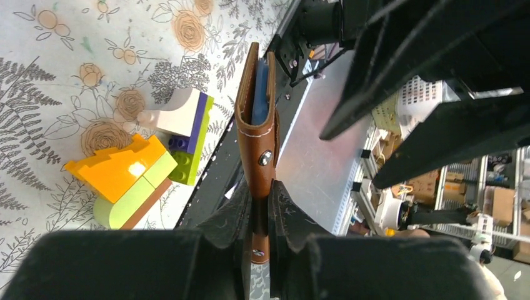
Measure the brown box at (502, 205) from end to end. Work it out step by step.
True size ≈ 45.1 cm
Edges: (501, 225), (504, 188)
Size in the image = √((504 − 501)² + (225 − 188)²) = 37 px
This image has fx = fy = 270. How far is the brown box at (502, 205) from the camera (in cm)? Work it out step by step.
Depth = focal length × true size / size in the image = 270 × 45.1 / 37 = 329.1 cm
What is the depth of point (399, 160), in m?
0.18
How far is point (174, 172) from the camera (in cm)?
28.0
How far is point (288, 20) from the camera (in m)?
0.43
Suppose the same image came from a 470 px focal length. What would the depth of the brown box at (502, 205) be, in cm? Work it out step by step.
Depth = focal length × true size / size in the image = 470 × 45.1 / 37 = 572.9 cm
